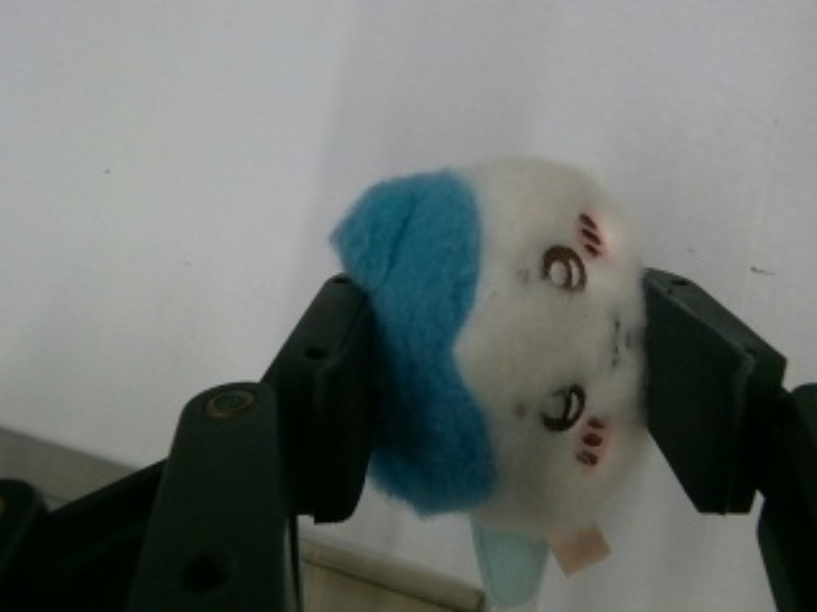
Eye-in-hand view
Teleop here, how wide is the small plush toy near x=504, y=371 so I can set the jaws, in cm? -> The small plush toy near x=504, y=371: about 3.9 centimeters.
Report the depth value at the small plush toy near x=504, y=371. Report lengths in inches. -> 2.8 inches, roughly.
